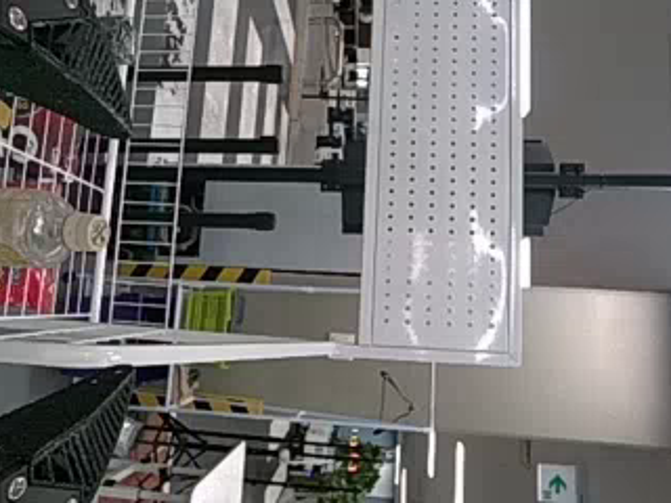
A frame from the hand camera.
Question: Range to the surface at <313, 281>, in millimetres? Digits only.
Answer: 2253

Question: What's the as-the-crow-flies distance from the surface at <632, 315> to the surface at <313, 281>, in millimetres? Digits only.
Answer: 1466

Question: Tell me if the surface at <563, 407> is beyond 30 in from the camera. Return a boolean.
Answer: True

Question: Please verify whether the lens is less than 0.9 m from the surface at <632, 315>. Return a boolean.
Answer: False

